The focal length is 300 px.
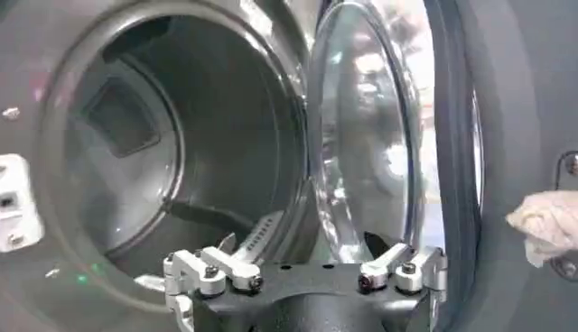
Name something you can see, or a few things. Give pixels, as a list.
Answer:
- open drum [153, 153]

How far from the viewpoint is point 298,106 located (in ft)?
1.814

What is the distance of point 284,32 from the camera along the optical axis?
20.95 inches
